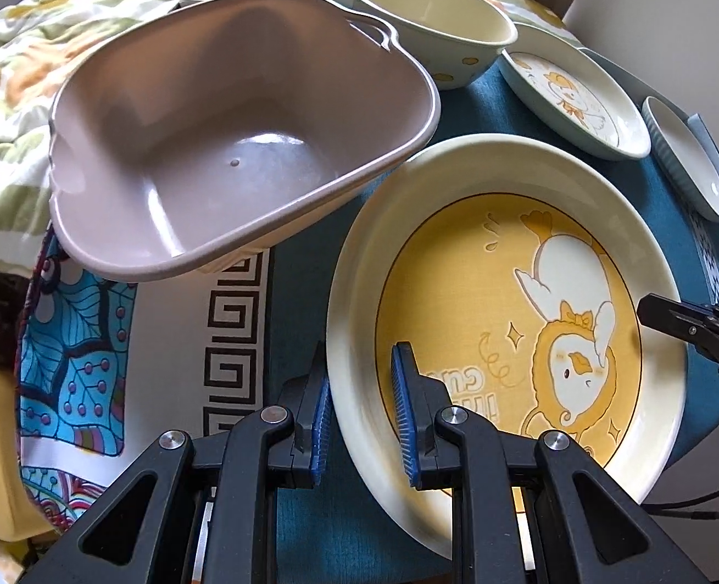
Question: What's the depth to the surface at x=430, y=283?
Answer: 144 millimetres.

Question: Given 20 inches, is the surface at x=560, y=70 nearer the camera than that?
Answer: Yes.

